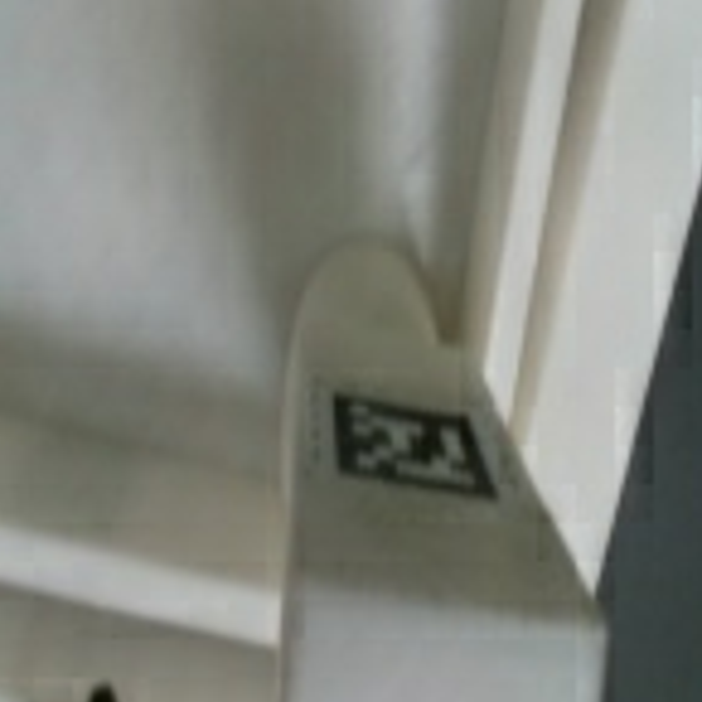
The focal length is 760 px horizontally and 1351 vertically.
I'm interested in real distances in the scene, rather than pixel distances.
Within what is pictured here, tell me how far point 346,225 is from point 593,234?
51mm

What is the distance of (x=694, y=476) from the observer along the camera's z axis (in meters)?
0.18

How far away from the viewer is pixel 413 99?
15.6 centimetres

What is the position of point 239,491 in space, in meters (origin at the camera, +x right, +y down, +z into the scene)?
(-0.024, 0.017, 0.166)

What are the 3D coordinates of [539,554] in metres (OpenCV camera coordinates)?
(0.021, 0.013, 0.083)

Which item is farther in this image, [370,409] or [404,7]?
[404,7]

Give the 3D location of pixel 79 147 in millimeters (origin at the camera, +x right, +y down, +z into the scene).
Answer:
(-54, -23, 155)

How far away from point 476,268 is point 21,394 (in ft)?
0.32

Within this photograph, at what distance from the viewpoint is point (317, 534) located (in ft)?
0.26

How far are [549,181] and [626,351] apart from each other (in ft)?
0.08

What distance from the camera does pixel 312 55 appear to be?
0.15 metres

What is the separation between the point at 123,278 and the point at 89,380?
0.01m

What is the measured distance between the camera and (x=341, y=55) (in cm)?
15.4

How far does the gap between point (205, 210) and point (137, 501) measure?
0.04m

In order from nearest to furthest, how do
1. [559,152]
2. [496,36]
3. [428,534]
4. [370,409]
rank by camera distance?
[428,534] < [370,409] < [559,152] < [496,36]

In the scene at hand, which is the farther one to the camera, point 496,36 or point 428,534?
point 496,36

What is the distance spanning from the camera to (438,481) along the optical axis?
0.308 feet

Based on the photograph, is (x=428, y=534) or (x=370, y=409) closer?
(x=428, y=534)

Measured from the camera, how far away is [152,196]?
158 mm

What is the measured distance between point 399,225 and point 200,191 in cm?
4.1

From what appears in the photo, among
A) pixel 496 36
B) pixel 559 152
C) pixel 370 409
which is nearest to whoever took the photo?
pixel 370 409

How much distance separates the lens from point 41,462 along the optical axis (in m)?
0.16

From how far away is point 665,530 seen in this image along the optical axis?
0.18 metres
